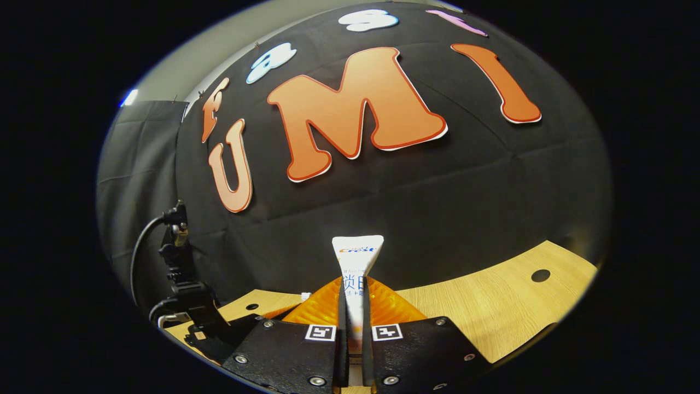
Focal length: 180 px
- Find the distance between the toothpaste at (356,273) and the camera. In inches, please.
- 5.1 inches
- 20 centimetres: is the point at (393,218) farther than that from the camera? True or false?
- true
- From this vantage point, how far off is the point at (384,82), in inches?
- 10.8 inches
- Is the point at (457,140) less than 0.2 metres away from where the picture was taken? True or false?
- false
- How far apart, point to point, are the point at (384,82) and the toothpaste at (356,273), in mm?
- 375 millimetres
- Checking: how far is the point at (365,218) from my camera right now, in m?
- 0.364 metres
